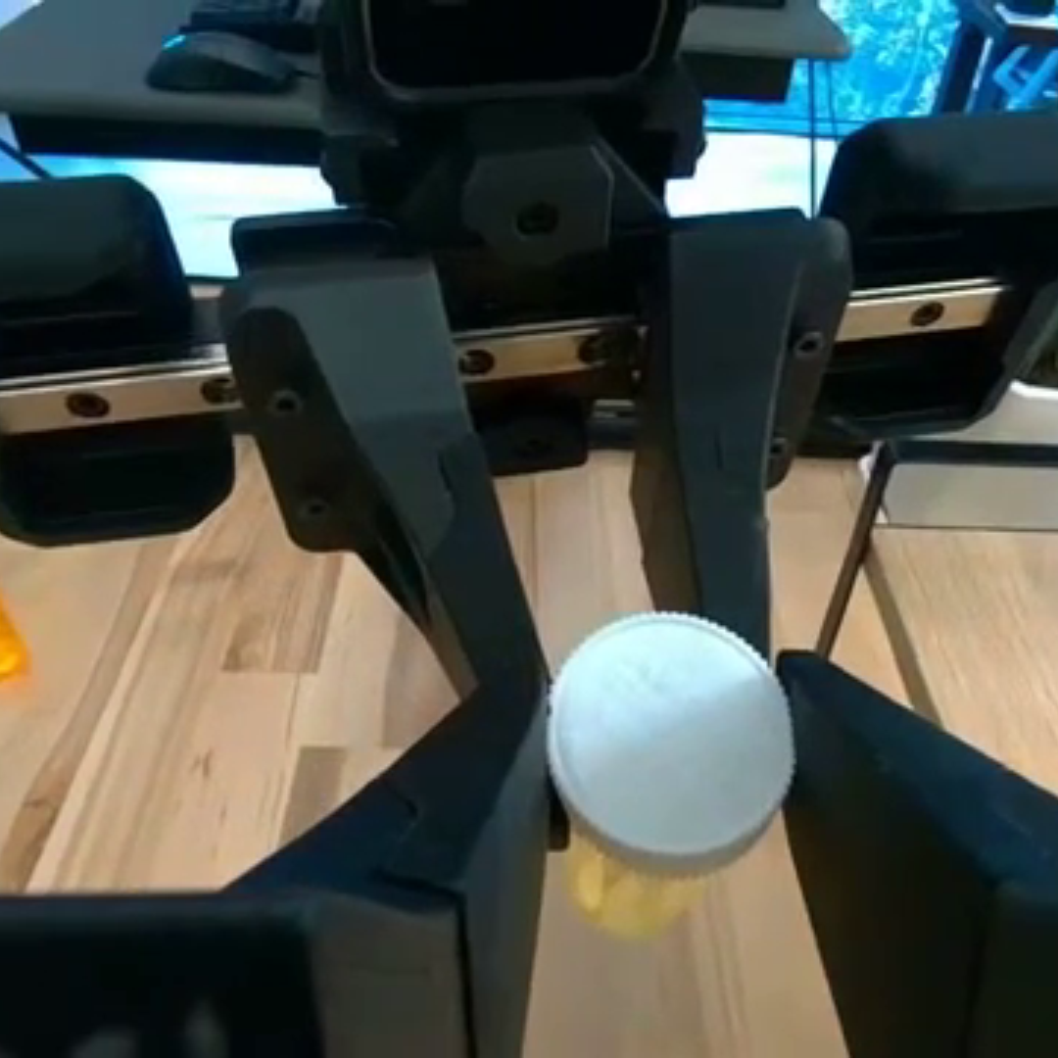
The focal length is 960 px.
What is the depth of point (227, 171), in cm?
83.8
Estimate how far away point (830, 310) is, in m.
0.16
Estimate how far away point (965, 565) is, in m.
0.30
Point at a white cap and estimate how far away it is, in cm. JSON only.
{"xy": [668, 724], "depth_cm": 9.8}
